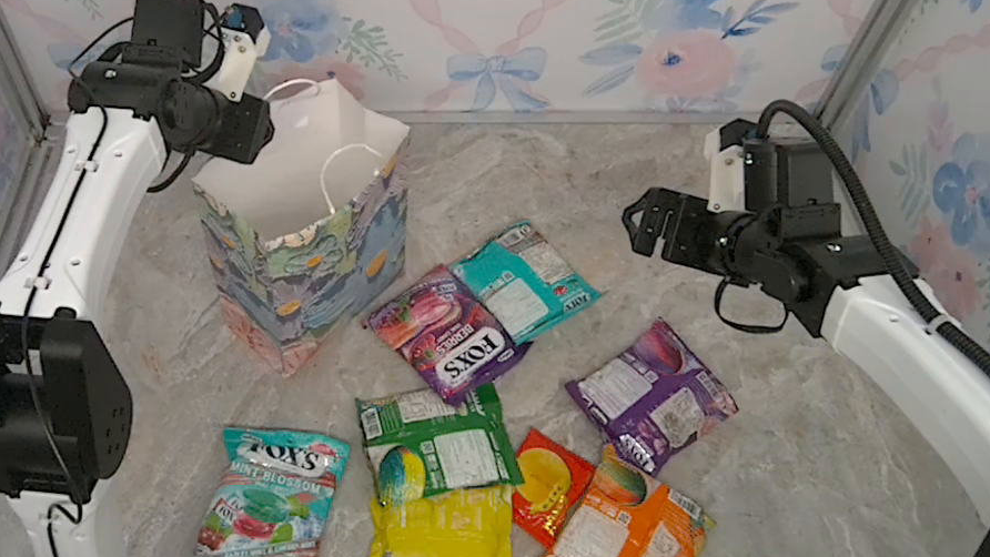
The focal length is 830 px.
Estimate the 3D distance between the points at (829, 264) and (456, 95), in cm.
71.1
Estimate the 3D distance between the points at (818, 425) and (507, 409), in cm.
35.0
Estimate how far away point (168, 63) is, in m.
0.69
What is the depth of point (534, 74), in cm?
122.1
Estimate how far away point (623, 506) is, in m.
0.84
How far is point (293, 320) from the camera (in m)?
0.87
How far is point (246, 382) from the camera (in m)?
0.96
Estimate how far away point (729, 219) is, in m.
0.75
